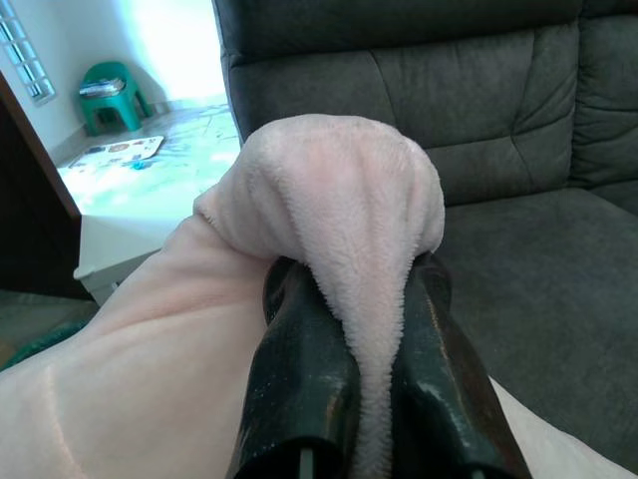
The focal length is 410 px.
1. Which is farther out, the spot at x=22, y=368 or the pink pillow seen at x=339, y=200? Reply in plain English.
The spot at x=22, y=368 is farther.
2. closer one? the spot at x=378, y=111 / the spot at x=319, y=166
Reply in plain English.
I'd say the spot at x=319, y=166.
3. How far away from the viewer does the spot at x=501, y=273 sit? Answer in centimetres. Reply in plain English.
The depth is 60.9 centimeters.
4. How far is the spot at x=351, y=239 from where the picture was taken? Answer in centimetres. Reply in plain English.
About 6.5 centimeters.
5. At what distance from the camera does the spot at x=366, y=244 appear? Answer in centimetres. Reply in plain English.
It's 6.5 centimeters away.
